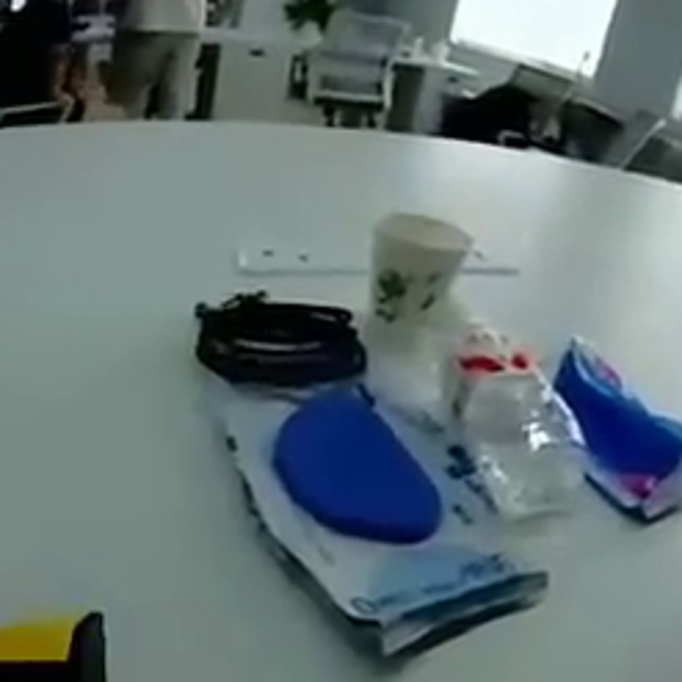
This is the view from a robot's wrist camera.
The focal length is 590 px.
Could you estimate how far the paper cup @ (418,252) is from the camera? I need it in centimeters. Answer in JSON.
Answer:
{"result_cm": 40.0}
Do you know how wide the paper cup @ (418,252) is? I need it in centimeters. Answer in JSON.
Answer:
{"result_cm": 5.8}
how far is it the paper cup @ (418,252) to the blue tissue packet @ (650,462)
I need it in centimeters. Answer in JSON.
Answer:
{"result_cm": 21.1}
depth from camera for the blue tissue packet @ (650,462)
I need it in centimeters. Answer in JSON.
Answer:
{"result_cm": 35.7}
